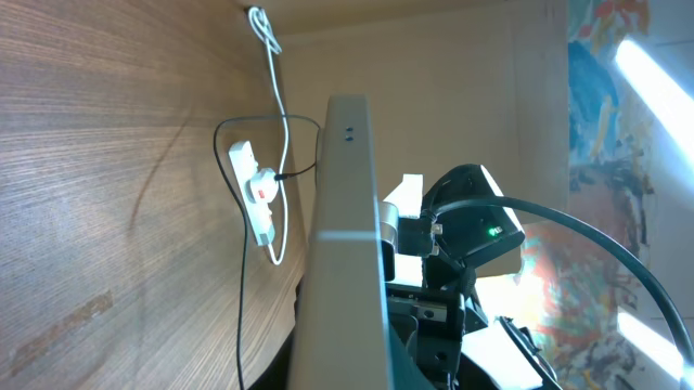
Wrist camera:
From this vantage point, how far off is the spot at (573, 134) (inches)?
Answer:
97.2 inches
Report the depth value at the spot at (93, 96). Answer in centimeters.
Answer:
31.2 centimeters
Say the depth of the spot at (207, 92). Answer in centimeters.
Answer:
52.8 centimeters
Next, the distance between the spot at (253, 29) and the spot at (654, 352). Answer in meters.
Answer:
3.385 meters
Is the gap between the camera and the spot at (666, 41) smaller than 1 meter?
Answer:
Nope
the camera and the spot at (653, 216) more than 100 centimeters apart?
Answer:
Yep
